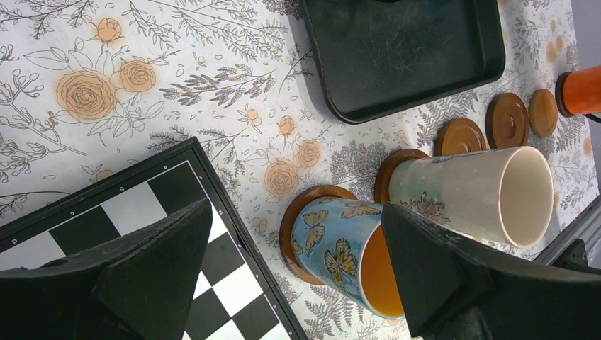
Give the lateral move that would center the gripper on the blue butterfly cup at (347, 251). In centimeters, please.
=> Roughly 3.6cm right.
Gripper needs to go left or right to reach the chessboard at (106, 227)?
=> Looks like left.
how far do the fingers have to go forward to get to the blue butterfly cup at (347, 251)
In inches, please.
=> 0.7in from the fingertips.
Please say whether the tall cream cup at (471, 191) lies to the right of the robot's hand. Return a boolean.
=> true
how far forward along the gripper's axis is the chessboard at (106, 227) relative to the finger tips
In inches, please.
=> About 1.3in, forward only.
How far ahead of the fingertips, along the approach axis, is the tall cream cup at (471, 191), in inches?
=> Roughly 3.2in.
